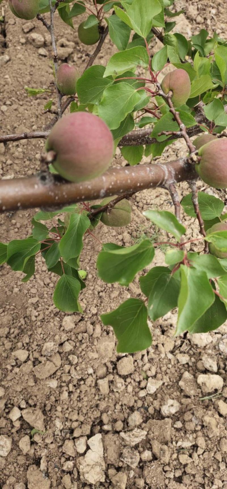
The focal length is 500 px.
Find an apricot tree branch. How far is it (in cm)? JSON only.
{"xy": [198, 212], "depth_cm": 40.6}
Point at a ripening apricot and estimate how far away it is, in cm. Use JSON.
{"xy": [81, 146], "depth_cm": 30.4}
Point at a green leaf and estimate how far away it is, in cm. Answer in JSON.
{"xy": [193, 297], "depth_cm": 35.4}
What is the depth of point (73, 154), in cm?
30.4
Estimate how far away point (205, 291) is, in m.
0.35
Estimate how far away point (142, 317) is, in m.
0.42
